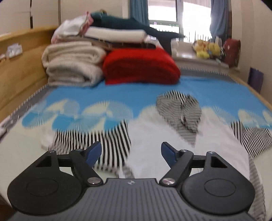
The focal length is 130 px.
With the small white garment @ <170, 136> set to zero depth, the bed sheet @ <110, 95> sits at 29.4cm.
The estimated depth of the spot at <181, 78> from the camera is 103.3cm.
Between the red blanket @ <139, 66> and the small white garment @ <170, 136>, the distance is 55.9cm.
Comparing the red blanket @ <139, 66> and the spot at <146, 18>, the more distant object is the spot at <146, 18>.
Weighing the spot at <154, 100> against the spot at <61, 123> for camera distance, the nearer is the spot at <61, 123>.
